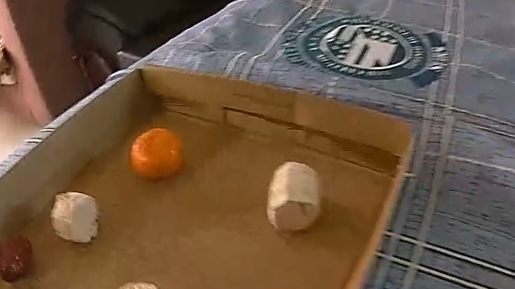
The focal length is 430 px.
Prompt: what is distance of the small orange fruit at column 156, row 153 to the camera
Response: 25.6 cm

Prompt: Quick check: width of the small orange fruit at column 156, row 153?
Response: 3.1 cm

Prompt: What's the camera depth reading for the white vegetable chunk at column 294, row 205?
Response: 21.0 cm

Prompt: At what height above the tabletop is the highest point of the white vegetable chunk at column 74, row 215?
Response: 2.6 cm

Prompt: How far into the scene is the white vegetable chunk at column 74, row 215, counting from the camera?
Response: 22.6 cm

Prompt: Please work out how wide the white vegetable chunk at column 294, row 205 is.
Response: 2.7 cm

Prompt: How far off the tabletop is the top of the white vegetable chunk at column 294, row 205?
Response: 2.5 cm

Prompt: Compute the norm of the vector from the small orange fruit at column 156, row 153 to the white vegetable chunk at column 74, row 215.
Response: 6.3 cm

